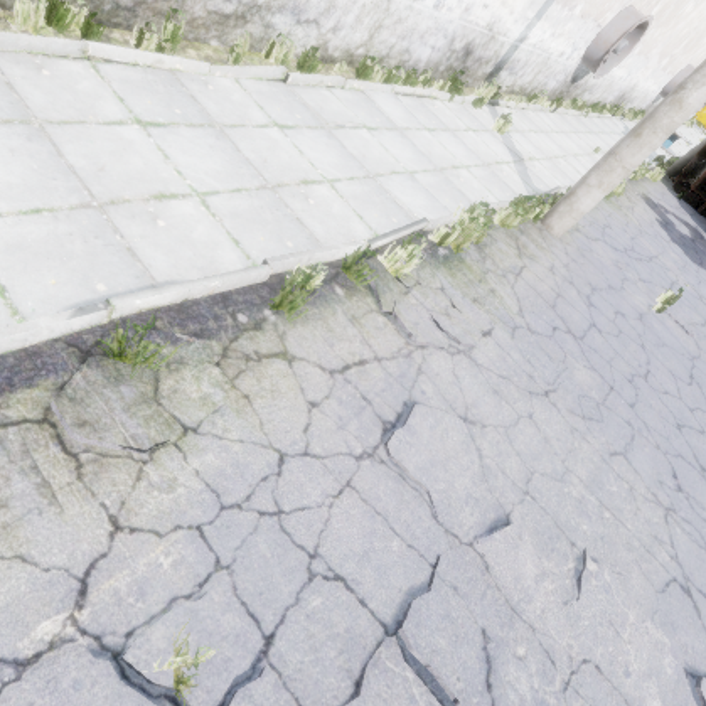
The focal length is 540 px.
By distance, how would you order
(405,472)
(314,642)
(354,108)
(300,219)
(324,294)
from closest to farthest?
1. (314,642)
2. (405,472)
3. (324,294)
4. (300,219)
5. (354,108)

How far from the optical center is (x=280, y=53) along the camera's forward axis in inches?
298

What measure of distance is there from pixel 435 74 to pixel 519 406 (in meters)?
9.14

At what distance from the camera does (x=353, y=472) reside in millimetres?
3942

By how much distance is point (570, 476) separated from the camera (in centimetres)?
543

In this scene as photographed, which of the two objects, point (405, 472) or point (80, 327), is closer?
point (80, 327)

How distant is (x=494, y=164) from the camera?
412 inches

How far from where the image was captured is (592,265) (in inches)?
387

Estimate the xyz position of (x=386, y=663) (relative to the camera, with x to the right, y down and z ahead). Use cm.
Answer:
(18, 174, 322)

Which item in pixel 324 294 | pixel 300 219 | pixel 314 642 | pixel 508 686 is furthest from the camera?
pixel 300 219

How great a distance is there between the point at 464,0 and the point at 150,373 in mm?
10278

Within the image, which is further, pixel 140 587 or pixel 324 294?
pixel 324 294

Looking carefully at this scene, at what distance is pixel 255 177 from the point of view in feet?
18.2

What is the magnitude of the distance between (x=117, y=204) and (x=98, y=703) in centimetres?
336

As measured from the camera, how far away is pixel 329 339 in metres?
4.66

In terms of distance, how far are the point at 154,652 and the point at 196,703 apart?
0.29 meters

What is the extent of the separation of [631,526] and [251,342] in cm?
407

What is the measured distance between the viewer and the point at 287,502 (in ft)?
11.5

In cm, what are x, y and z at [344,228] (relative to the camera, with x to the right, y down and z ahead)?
(-11, -141, 592)

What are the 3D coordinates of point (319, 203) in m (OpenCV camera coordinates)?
(-0.40, -1.71, 5.95)

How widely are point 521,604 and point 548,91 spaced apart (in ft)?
59.8

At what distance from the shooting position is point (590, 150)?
16.8 meters

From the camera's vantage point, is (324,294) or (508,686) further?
(324,294)
